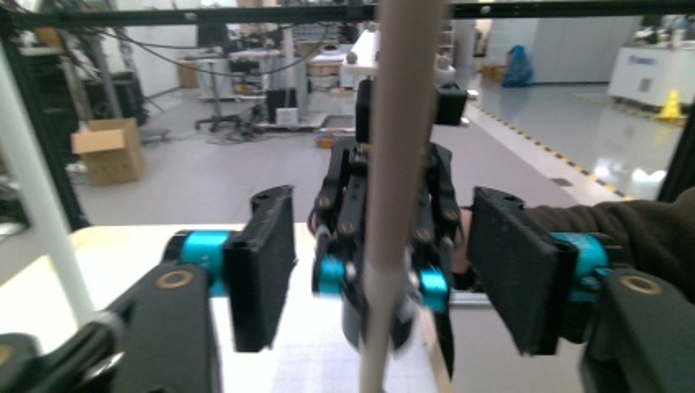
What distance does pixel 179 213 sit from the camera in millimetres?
1970

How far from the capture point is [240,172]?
2524mm

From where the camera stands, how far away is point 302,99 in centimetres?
340.6

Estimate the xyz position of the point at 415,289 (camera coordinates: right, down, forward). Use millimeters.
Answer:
(26, 36, 138)

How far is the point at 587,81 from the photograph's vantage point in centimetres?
519.0

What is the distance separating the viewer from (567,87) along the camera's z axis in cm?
523.3

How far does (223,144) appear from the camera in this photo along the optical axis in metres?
3.110

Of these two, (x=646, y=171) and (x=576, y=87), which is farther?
(x=576, y=87)

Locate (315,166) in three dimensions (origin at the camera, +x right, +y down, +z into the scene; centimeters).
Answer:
(-23.7, -22.3, 263.2)

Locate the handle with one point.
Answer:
[394,197]

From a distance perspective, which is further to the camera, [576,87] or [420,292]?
[576,87]

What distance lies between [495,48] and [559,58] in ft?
3.392

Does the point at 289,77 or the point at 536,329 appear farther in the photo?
the point at 289,77

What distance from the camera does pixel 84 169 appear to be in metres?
2.387

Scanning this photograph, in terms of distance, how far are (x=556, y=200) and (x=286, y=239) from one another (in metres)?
2.464

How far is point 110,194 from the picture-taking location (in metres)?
2.195

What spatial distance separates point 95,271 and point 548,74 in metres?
6.209

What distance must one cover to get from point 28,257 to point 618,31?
6480 millimetres
